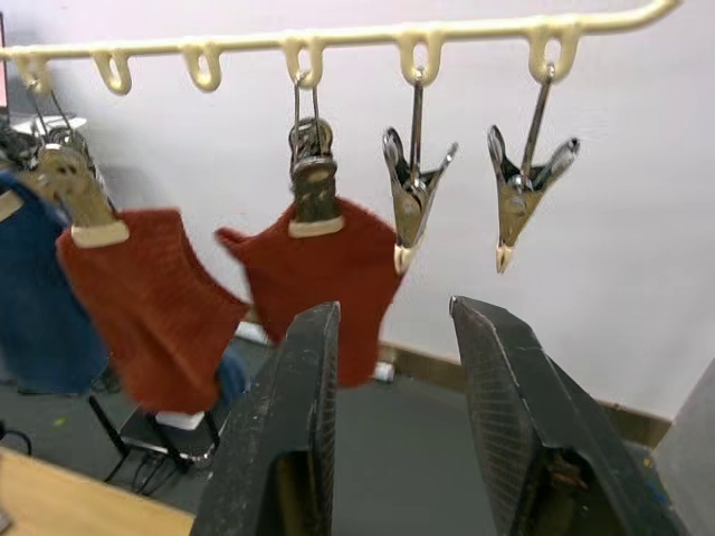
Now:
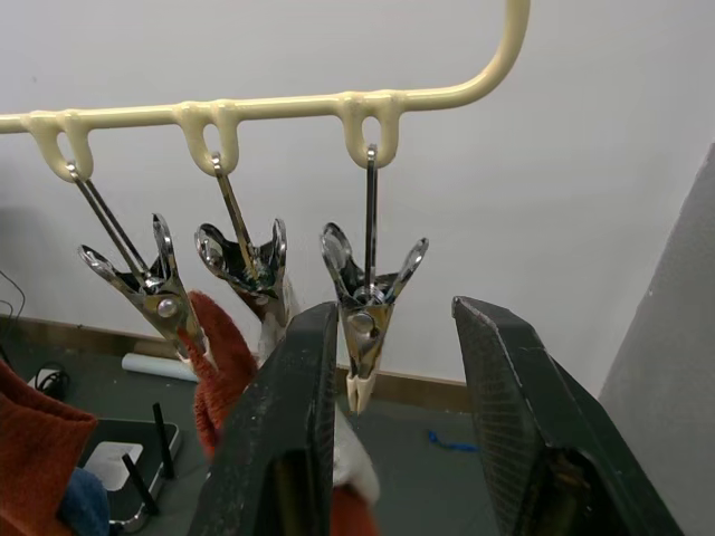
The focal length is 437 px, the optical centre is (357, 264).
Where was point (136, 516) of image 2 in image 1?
[206, 455]
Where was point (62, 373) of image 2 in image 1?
hidden
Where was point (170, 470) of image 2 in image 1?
hidden
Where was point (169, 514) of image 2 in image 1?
hidden
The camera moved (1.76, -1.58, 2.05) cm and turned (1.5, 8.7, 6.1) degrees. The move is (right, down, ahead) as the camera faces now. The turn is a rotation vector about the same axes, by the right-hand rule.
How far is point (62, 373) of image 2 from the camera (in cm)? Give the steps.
Match in image 1: hidden, so can't triangulate
Depth by eye: about 99.6 cm
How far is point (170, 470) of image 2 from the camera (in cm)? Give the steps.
Match in image 1: hidden, so can't triangulate
Depth by eye: about 82.9 cm
